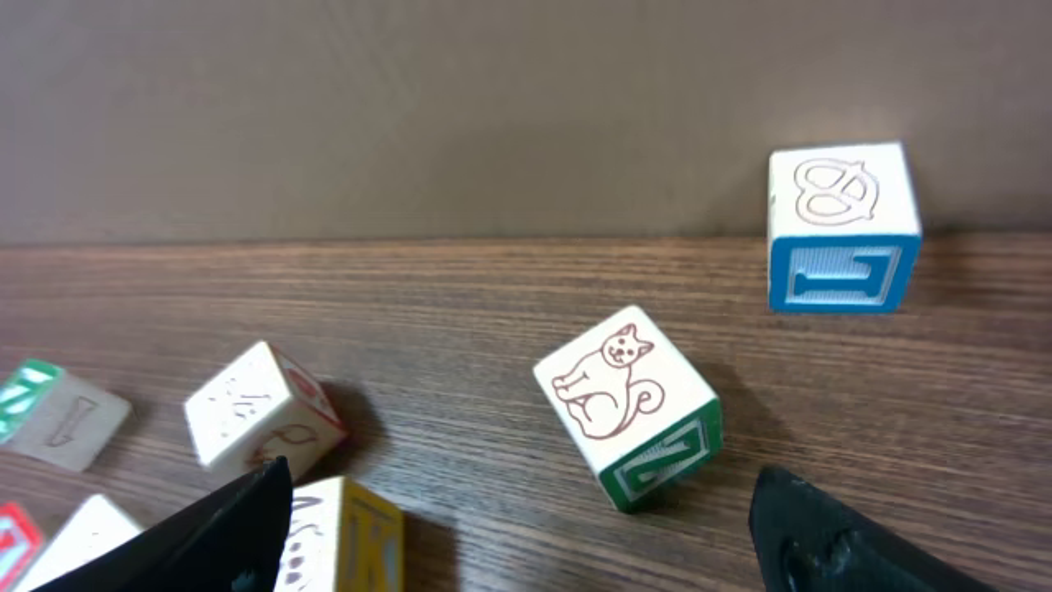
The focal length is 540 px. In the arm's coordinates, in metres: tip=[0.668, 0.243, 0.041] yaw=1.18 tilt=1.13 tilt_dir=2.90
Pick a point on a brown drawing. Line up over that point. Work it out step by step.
Brown drawing: at (604, 400)
Where the gripper would land: (575, 551)
Gap right in the picture ≈ 0.015 m
Gap up in the picture ≈ 0.022 m
Picture right, in the arm's axes = (cos(yaw), sin(yaw)) = (cos(1.18), sin(1.18)) = (0.381, 0.925)
Picture up, in the arm's axes = (-sin(yaw), cos(yaw)) = (-0.925, 0.381)
Move = gap right × picture right + gap up × picture up = 0.015 × (0.381, 0.925) + 0.022 × (-0.925, 0.381) = (-0.015, 0.022) m
New position = tip + move = (0.668, 0.243) + (-0.015, 0.022) = (0.653, 0.265) m
Distance to move = √((-0.015)² + 0.022²) = 0.027 m
Already lined up (within 0.02 m)? 0.027 ≥ 0.02, so no
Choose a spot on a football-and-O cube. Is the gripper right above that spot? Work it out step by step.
Football-and-O cube: at (260, 416)
Where the gripper would land: (575, 551)
Gap right in the picture ≈ -0.082 m
Gap up in the picture ≈ 0.033 m
Picture right, in the arm's axes = (cos(yaw), sin(yaw)) = (cos(1.18), sin(1.18)) = (0.381, 0.925)
Picture up, in the arm's axes = (-sin(yaw), cos(yaw)) = (-0.925, 0.381)
Move = gap right × picture right + gap up × picture up = -0.082 × (0.381, 0.925) + 0.033 × (-0.925, 0.381) = (-0.062, -0.063) m
New position = tip + move = (0.668, 0.243) + (-0.062, -0.063) = (0.606, 0.180) m
Distance to move = √((-0.062)² + (-0.063)²) = 0.088 m
Lined up (within 0.02 m)? 0.088 ≥ 0.02, so no
